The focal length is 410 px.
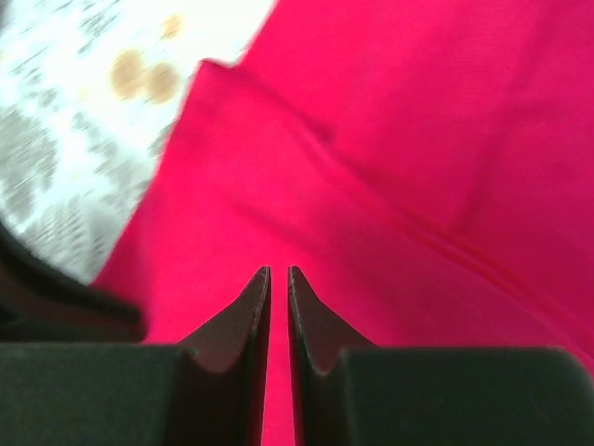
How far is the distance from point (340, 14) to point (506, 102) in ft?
0.307

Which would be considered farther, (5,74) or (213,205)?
(5,74)

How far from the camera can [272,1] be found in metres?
0.238

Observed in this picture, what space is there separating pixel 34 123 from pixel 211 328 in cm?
38.0

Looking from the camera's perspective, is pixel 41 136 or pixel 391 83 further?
pixel 41 136

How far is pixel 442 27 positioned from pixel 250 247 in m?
0.145

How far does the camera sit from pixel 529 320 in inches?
6.59

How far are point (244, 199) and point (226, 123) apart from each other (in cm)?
4.8

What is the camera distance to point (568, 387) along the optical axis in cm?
3.2

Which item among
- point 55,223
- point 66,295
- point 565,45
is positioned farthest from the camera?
point 55,223

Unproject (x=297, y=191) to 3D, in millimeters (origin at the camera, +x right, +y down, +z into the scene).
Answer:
(0, -16, 220)

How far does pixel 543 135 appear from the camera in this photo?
0.543 feet

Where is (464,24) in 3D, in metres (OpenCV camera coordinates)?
(0.072, -0.086, 0.180)

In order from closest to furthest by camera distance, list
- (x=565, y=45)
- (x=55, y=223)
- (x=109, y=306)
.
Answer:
(x=565, y=45), (x=109, y=306), (x=55, y=223)

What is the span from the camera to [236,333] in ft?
0.285

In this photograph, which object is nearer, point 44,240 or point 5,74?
point 44,240

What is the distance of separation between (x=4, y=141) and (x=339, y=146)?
371mm

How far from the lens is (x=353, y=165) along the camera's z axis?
0.205m

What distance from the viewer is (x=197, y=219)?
252 millimetres

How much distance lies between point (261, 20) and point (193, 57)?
55mm

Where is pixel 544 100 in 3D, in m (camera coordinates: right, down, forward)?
(0.098, -0.048, 0.165)

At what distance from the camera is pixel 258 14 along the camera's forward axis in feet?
0.798

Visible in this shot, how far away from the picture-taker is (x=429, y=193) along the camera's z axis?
18.7 centimetres
